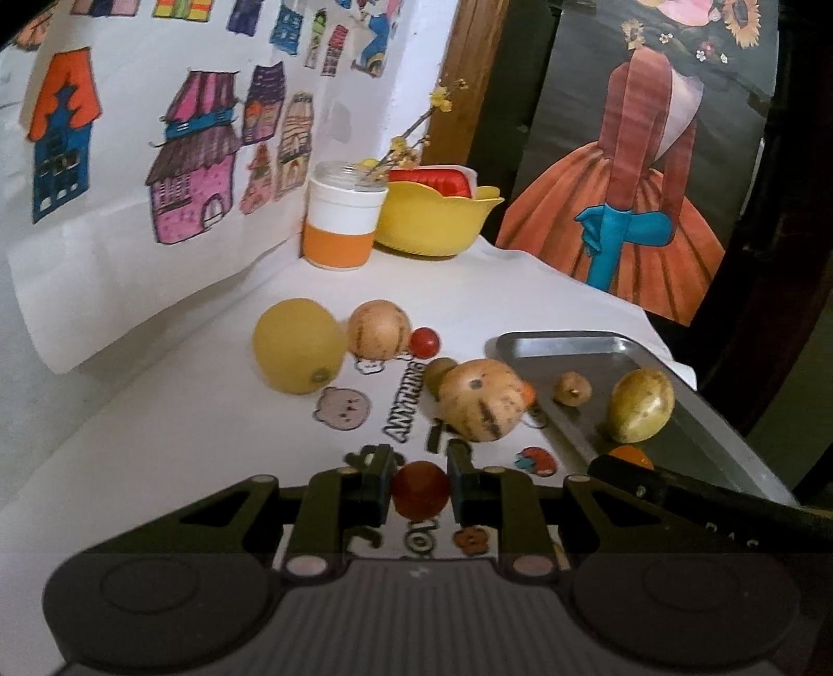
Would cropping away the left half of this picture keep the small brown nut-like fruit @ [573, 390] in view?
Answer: yes
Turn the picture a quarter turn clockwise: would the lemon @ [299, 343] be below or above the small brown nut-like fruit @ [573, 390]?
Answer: above
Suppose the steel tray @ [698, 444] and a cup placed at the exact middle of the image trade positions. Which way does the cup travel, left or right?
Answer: right
